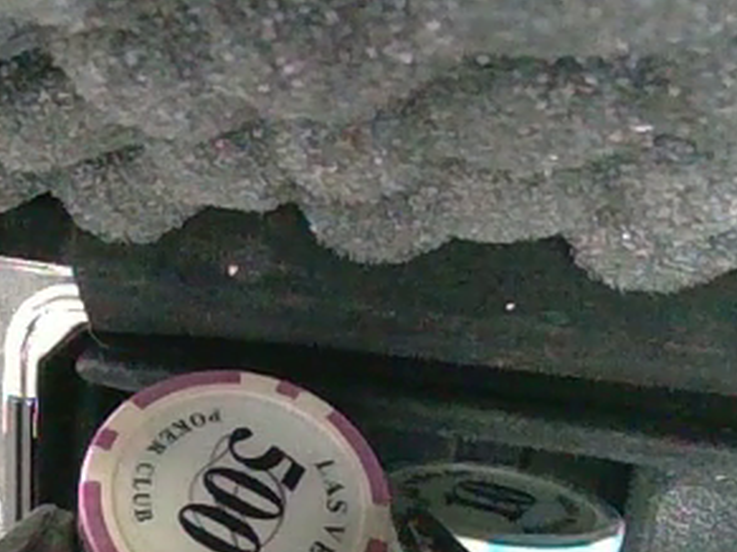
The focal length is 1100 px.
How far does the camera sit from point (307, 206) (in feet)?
0.47

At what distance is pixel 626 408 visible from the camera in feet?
0.51

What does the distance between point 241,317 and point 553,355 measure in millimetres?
44

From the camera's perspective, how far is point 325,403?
0.15 m

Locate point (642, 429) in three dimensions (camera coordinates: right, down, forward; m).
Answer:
(0.037, 0.021, 0.153)

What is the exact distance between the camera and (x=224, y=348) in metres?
0.16

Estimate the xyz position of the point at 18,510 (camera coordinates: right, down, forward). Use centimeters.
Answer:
(-5.7, 3.8, 17.2)

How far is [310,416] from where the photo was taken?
146mm

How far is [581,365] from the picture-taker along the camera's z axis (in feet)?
0.51

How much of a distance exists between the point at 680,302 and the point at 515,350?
0.02 metres

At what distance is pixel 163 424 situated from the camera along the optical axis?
140 mm

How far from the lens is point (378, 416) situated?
0.15 m

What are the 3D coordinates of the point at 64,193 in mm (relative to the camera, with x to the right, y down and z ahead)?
(-40, -11, 144)

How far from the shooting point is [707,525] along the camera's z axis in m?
0.19
